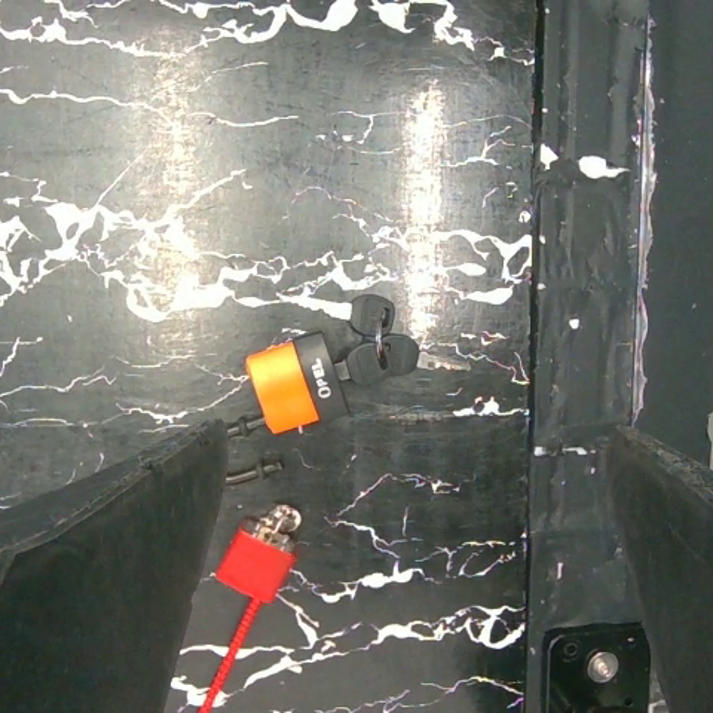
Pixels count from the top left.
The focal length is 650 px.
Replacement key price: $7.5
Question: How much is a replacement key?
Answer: A replacement key costs $7.5.

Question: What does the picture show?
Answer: An orange and black padlock with keys lies on a dark, white-veined surface near a red object with a red cord, between two dark gripper fingers.

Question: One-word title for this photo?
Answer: Padlock

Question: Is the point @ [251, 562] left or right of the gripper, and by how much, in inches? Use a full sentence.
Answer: The TCP must translate sideways to align with the point @ [251, 562], by 3.4 inches left.

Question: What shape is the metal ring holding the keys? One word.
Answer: Round

